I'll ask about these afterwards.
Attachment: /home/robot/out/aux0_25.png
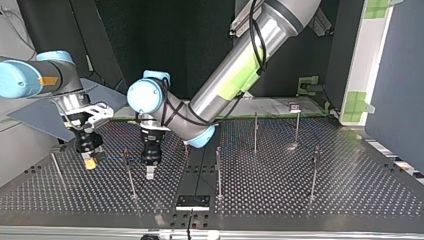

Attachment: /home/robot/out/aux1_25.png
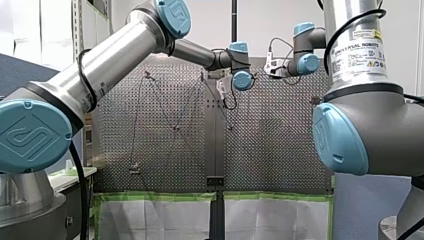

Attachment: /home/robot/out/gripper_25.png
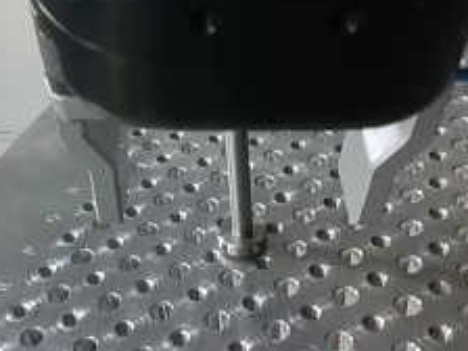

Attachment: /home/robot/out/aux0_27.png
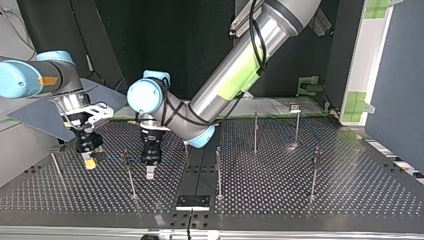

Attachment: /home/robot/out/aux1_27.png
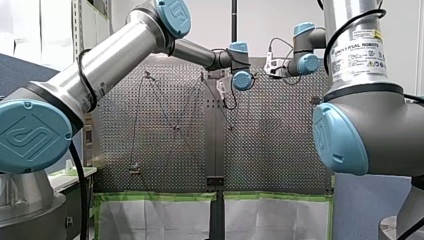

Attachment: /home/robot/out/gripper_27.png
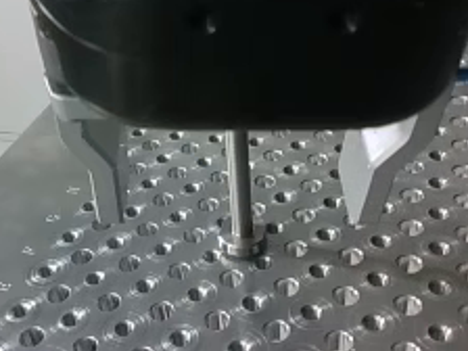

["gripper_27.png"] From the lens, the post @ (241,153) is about 0.219 m away.
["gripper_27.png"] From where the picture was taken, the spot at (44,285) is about 0.234 m away.
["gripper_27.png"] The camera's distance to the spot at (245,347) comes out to 0.207 m.
